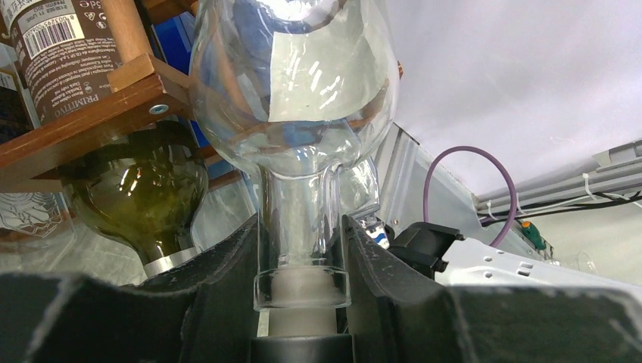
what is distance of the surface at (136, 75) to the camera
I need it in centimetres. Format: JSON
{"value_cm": 12.5}
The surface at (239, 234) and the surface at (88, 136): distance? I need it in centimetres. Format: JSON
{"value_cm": 7.9}
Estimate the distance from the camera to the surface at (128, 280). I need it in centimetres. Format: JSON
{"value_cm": 29.8}
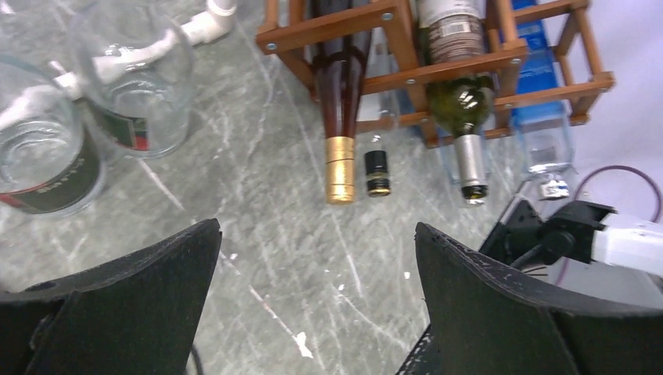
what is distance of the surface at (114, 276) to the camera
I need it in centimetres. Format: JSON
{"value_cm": 8.3}
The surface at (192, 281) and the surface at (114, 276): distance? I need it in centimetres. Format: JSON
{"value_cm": 4.0}
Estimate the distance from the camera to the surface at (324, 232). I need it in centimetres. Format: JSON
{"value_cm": 44.5}
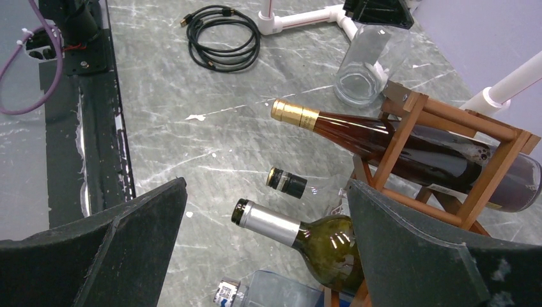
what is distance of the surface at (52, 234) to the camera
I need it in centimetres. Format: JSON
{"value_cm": 7.8}
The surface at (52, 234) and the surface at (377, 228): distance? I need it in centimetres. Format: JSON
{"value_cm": 10.5}
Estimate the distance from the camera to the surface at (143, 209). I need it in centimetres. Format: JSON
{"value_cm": 10.4}
